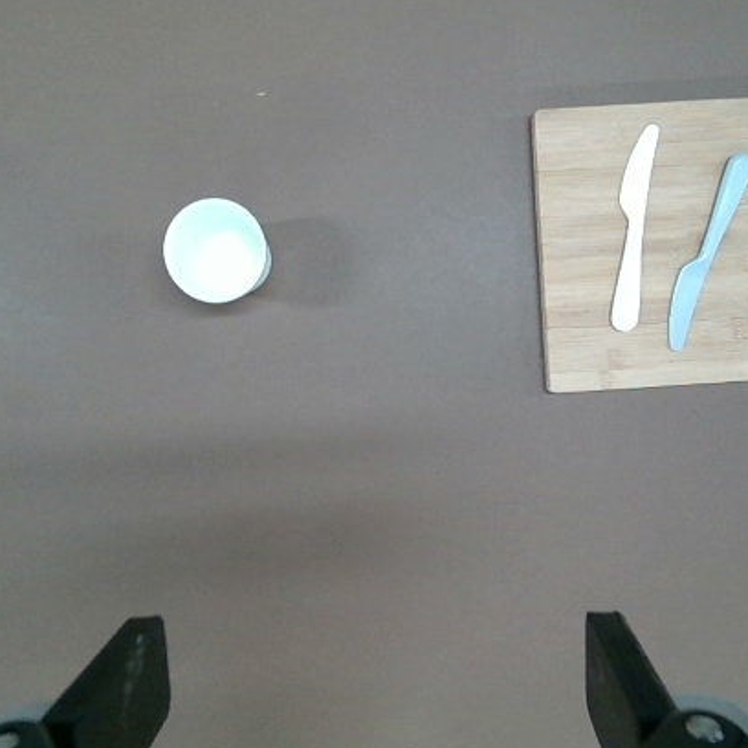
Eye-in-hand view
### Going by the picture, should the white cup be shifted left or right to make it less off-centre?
right

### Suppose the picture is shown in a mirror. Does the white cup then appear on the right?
yes

